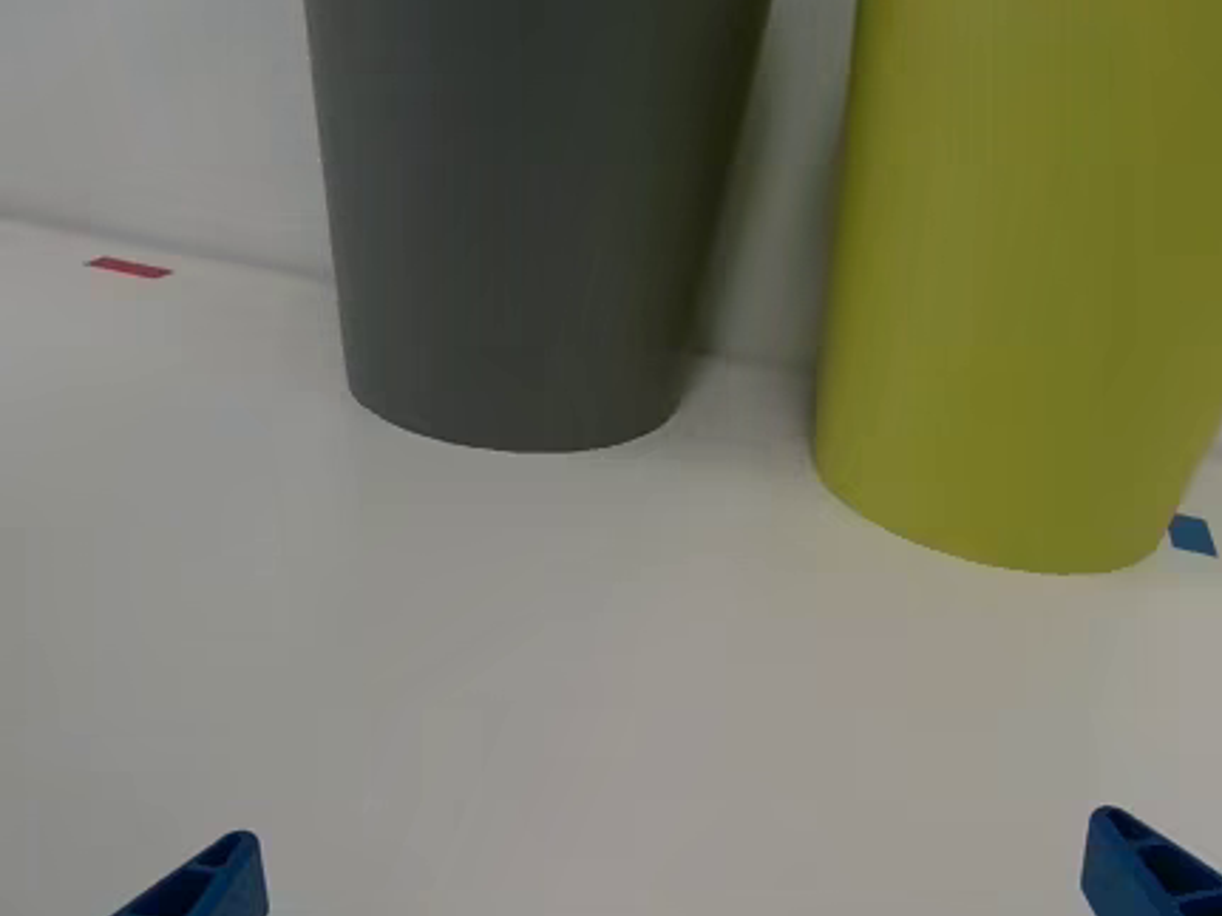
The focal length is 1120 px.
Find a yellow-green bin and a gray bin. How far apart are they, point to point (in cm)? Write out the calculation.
Yellow-green bin: at (1070, 197), depth ≈ 36.0 cm
Gray bin: at (531, 109), depth ≈ 39.6 cm
Gap in the image plane ≈ 18.5 cm
Depth gap = 39.6 − 36.0 = 3.6 cm
Distance = √(gap in the image plane² + depth gap²) = √(18.5² + 3.6²) = 18.8 cm
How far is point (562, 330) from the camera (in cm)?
44.7
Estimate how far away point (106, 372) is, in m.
0.489
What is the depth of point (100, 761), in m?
0.279
